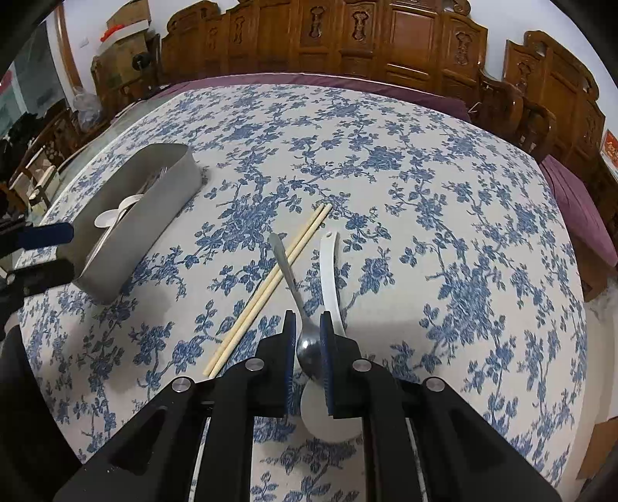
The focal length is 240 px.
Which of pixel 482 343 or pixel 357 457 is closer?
pixel 357 457

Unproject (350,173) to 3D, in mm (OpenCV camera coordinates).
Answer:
(51, -104, 268)

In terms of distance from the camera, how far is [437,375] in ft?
0.48

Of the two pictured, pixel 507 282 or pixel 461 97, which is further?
pixel 461 97

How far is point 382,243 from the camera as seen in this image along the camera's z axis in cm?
21.3

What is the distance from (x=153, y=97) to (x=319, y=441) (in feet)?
6.15

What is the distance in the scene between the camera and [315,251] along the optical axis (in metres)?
0.21

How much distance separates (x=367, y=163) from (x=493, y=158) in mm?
270

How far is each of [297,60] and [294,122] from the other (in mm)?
960

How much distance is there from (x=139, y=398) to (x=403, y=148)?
43.3cm

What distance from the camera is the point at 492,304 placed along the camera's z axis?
173mm

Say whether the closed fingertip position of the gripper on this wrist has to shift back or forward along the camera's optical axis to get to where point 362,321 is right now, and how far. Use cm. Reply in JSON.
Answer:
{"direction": "forward", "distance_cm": 4.6}

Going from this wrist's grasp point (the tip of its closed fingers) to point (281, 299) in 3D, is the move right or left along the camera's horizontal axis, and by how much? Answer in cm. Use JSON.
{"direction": "left", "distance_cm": 2.2}

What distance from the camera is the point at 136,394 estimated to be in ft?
0.47

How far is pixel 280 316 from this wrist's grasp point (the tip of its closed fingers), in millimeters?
56

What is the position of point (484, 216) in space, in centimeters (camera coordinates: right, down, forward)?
(21.6, -5.4, 22.9)

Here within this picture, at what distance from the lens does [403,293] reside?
7.32 inches

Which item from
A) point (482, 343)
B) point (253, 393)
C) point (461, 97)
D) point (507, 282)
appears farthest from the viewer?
point (461, 97)

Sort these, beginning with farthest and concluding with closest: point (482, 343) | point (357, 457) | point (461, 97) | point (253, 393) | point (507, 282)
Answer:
1. point (461, 97)
2. point (507, 282)
3. point (482, 343)
4. point (357, 457)
5. point (253, 393)

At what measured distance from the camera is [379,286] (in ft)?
0.62

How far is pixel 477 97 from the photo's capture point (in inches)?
26.11

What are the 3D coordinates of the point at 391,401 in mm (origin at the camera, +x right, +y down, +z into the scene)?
(25, 43, 60)

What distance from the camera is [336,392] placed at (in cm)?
7.0

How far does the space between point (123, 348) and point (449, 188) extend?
0.41m

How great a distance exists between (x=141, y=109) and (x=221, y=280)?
2.851 ft

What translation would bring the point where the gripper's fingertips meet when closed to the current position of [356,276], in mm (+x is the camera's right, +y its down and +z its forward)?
(40, -23, 67)
